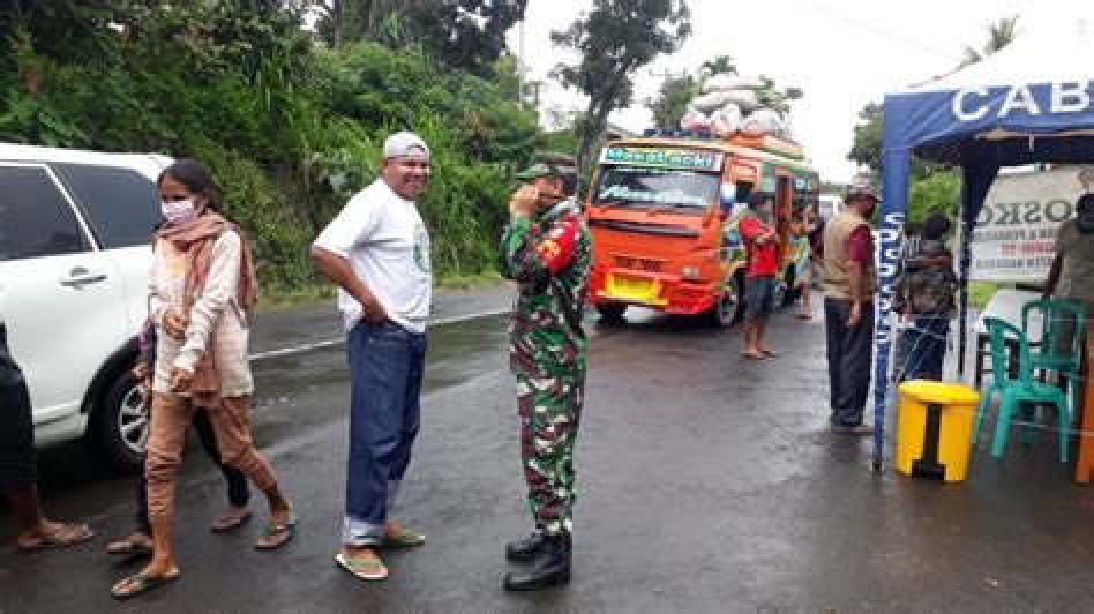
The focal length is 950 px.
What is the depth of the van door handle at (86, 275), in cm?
482.0
